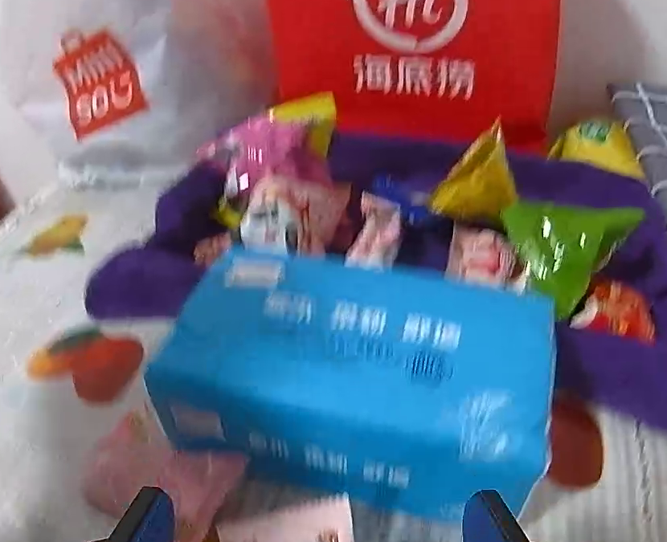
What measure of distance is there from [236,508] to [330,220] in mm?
179

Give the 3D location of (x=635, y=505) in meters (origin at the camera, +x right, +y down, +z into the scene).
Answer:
(0.137, 0.097, 0.172)

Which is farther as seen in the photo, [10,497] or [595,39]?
[595,39]

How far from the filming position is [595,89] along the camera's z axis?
1.384 ft

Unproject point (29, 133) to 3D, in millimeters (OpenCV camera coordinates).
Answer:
(-443, -226, 619)

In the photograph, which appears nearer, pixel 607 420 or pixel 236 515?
pixel 236 515

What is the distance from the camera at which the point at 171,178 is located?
0.450m

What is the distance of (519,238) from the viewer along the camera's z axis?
270mm

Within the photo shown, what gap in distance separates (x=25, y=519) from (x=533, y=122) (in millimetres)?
430

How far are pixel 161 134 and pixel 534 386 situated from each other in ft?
1.222

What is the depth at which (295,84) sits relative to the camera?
1.322 feet

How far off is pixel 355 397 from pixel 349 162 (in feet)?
0.934

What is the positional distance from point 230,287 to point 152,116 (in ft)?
0.857

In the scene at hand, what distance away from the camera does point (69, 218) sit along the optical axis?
16.29 inches

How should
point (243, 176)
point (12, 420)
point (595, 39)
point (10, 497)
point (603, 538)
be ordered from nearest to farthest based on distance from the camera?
point (603, 538)
point (10, 497)
point (12, 420)
point (243, 176)
point (595, 39)

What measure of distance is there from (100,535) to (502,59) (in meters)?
0.398

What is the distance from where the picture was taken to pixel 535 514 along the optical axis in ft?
0.578

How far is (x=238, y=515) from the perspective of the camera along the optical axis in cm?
18.4

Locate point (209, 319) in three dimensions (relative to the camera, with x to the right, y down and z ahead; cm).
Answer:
(-5.1, 1.9, 19.8)

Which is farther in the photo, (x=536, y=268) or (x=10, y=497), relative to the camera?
(x=536, y=268)

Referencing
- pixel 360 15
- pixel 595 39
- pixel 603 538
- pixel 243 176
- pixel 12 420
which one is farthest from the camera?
pixel 595 39

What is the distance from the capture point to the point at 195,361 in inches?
7.12

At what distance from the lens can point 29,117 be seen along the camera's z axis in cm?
42.7
